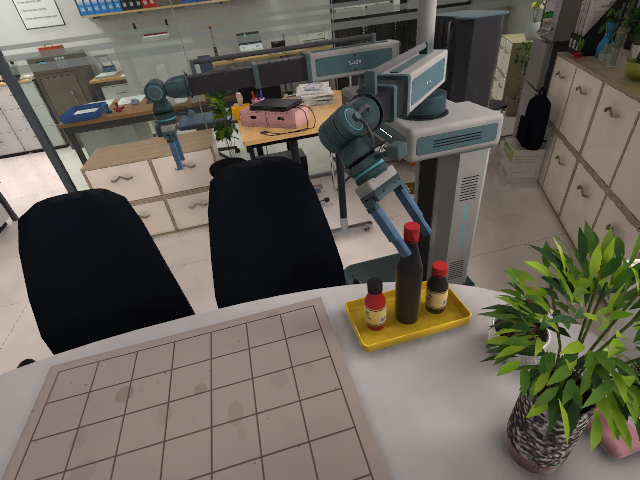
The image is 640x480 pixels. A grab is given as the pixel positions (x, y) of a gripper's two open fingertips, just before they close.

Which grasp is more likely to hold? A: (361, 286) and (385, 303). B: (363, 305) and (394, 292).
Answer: A

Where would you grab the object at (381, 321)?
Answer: [[361, 285], [388, 303]]

